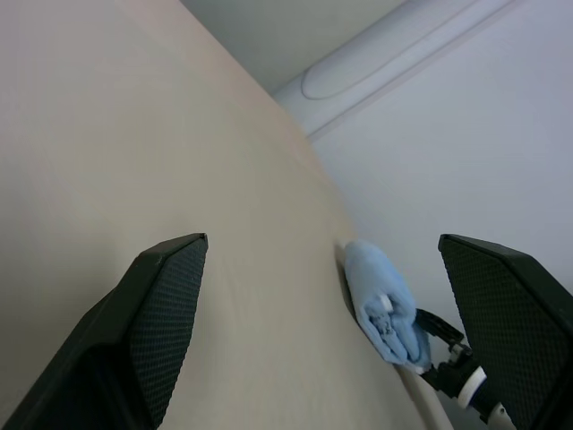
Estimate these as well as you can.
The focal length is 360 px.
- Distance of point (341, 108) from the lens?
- 96.9 centimetres
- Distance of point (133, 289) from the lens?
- 6.6 centimetres
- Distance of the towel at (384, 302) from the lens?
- 43.0 centimetres
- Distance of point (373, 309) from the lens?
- 43.5 centimetres
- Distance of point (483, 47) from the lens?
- 82.0 centimetres
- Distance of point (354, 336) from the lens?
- 43.0 centimetres
